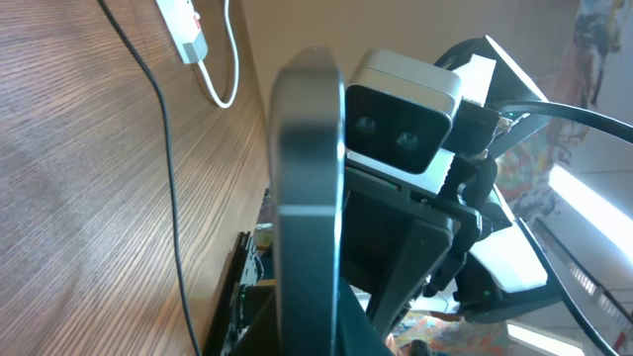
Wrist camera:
<question>Is the surface at 559,200 more in the foreground than the surface at 69,270? Answer in JSON.</question>
<answer>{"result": false}</answer>
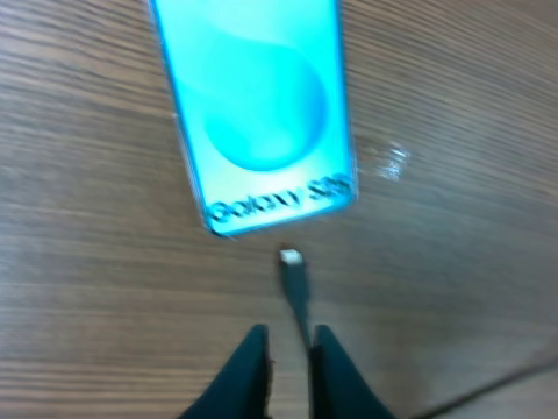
<question>Is the surface at 77,93 more in the foreground than the surface at 109,375? Answer in JSON.</question>
<answer>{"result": true}</answer>
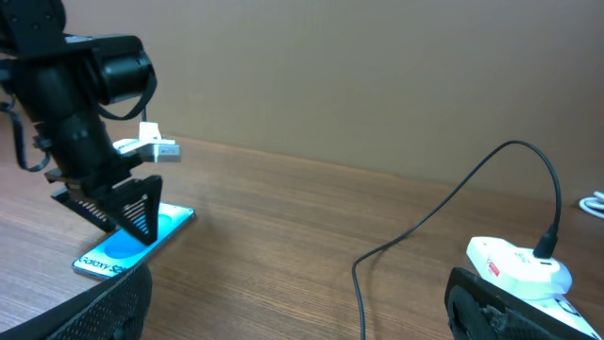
<question>Is the surface at 547,326 more in the foreground than the surface at 386,161? Answer in JSON.</question>
<answer>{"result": true}</answer>
